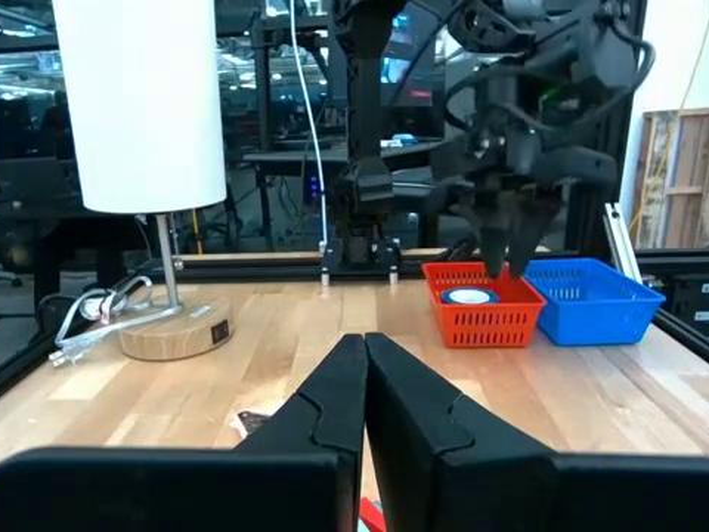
Query: From where this photo was taken, how far away is the red basket seen at (480, 302) (mm)?
Result: About 560 mm
Query: I'm wondering how far the red basket seen at (480, 302) is from the spot at pixel (499, 377). In mm, please.
Result: About 105 mm
Query: How far is the spot at pixel (349, 315) from where the picture was taken (mm)?
Result: About 638 mm
Query: Figure out whether the spot at pixel (494, 336) or the spot at pixel (610, 164) is nearer the camera.
Result: The spot at pixel (610, 164)
Query: the spot at pixel (144, 299) or the spot at pixel (499, 377) nearer to camera
Result: The spot at pixel (499, 377)
Query: Of the spot at pixel (548, 28) and the spot at pixel (50, 96), which is a longer way from the camera?
Result: The spot at pixel (50, 96)
Query: Can you measure the spot at pixel (50, 96) to the spot at pixel (494, 336) (mm)?
Result: About 3990 mm
